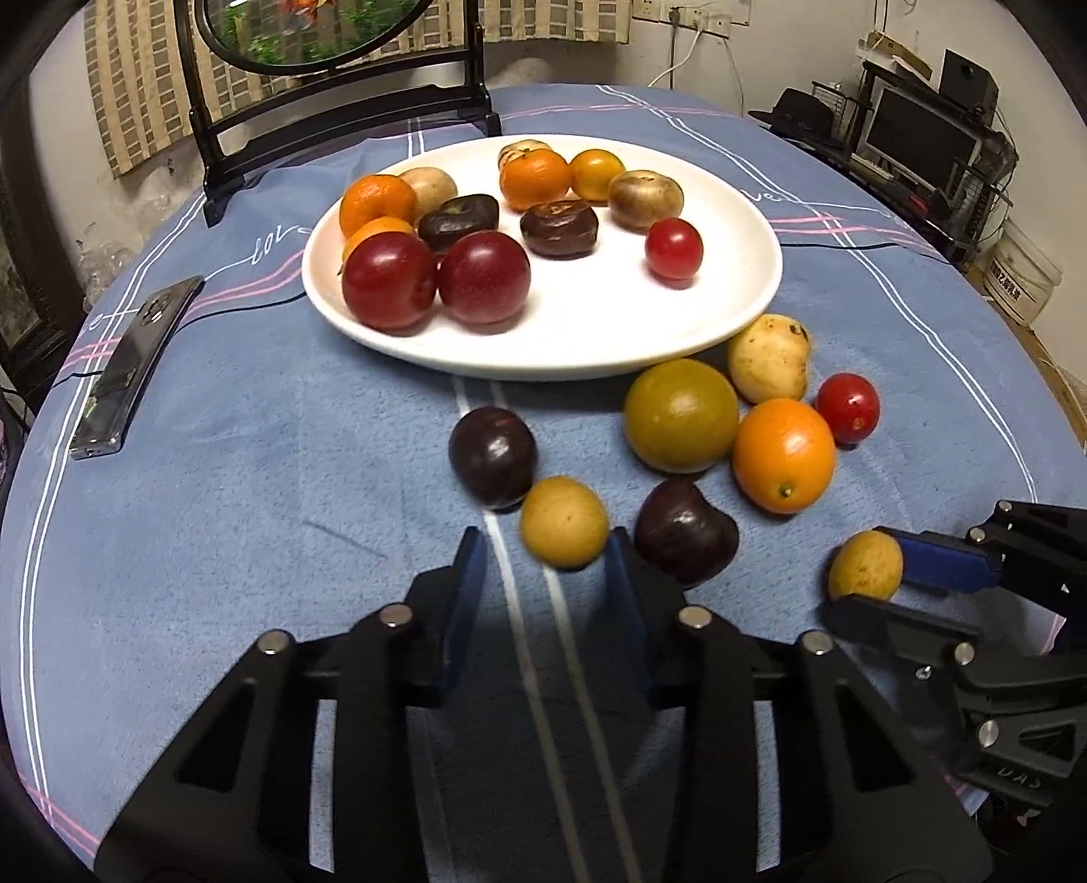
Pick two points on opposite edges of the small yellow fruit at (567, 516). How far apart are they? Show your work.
Real size ~ 2.6 cm
Endpoints: (546, 564), (582, 483)
Size in pixels = sqrt((582 - 546)**2 + (564 - 483)**2) = 89 px
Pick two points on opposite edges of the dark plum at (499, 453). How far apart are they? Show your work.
Real size ~ 2.7 cm
Endpoints: (459, 481), (531, 432)
Size in pixels = sqrt((531 - 459)**2 + (481 - 432)**2) = 87 px
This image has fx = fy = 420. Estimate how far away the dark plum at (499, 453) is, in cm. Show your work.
Depth = focal length * real size / size in pixels = 420 * 2.7 / 87 = 13.0 cm
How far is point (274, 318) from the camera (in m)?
0.193
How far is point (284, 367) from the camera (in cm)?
16.9
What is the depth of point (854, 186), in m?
0.350
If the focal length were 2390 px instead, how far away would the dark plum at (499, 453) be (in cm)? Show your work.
Depth = focal length * real size / size in pixels = 2390 * 2.7 / 87 = 74.2 cm
